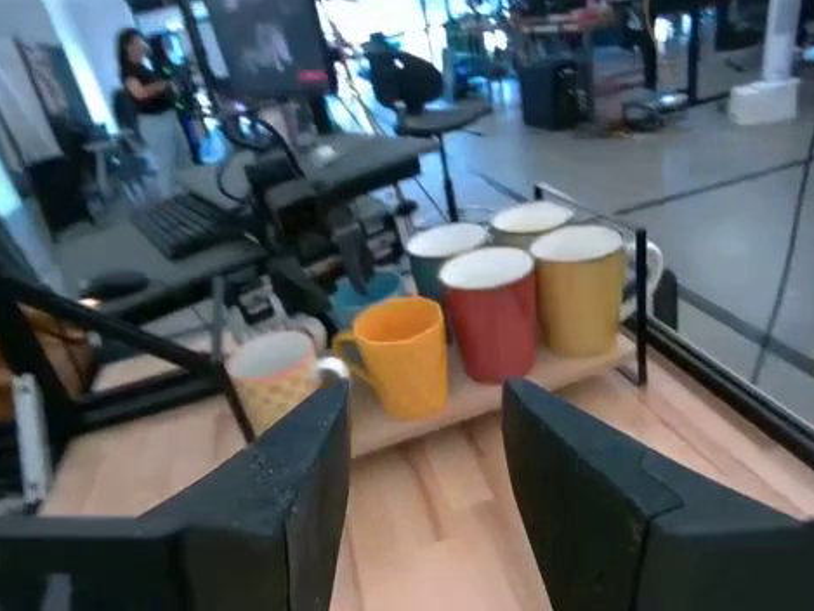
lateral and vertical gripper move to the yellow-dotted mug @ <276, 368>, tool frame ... 10.9cm to the left, 19.2cm down
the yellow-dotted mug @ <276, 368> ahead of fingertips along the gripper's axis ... 38.3cm
